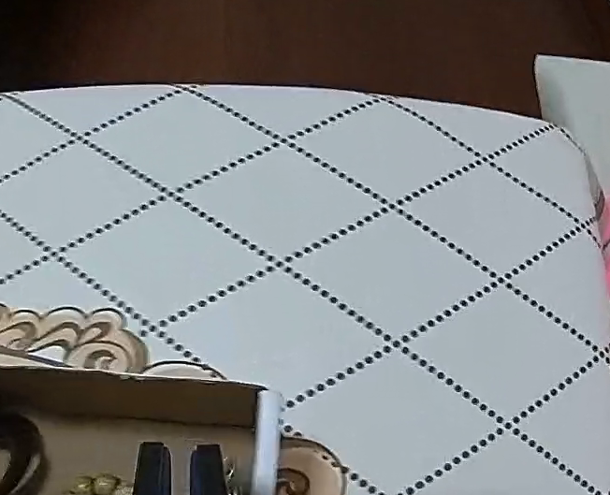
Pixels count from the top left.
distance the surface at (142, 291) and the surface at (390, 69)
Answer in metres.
0.767
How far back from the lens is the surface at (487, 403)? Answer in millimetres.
239
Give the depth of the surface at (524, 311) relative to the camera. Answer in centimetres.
25.9
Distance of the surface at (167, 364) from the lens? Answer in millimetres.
236
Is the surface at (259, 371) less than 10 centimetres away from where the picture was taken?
No.
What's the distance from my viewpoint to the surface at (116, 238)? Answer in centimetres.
26.0
